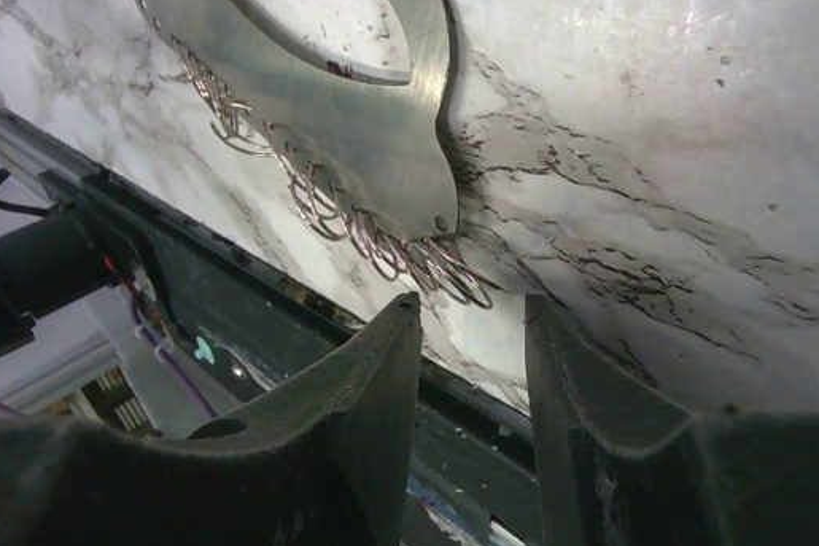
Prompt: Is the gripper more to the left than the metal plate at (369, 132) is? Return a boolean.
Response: false

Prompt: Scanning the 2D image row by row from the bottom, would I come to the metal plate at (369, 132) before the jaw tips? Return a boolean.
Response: false

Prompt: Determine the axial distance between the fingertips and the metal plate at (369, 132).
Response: about 4.1 centimeters

